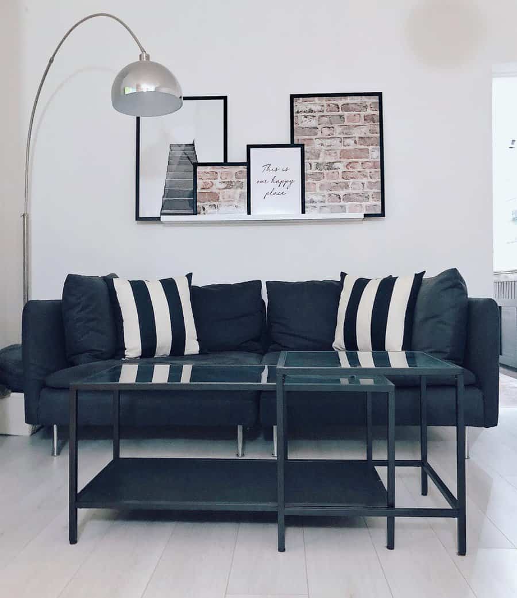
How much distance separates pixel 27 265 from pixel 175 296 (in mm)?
1012

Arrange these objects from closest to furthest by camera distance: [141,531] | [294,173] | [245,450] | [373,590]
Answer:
1. [373,590]
2. [141,531]
3. [245,450]
4. [294,173]

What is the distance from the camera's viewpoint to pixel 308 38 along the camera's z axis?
9.84 feet

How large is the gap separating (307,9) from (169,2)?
0.83 meters

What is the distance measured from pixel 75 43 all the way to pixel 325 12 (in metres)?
1.52

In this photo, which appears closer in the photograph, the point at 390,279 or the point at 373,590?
the point at 373,590

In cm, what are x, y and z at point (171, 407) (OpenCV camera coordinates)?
(-36, 45, 210)

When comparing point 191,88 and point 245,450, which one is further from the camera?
point 191,88

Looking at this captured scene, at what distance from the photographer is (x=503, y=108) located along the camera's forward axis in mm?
4043

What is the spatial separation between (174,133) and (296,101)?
2.47 feet

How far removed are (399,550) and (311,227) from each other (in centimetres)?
197

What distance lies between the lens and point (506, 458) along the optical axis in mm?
2182

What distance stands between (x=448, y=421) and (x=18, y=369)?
2.02m

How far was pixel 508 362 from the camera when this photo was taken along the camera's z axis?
15.5 ft

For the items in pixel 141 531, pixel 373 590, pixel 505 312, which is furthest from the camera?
pixel 505 312

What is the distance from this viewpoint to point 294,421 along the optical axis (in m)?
2.14

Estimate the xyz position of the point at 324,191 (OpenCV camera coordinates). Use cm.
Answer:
(39, -64, 298)

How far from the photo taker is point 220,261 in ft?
9.94

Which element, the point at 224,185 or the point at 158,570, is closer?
the point at 158,570

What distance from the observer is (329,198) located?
297 cm

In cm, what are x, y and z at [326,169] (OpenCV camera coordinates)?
(40, -77, 298)

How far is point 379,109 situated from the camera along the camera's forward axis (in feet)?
9.72

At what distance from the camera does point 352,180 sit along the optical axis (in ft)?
9.71
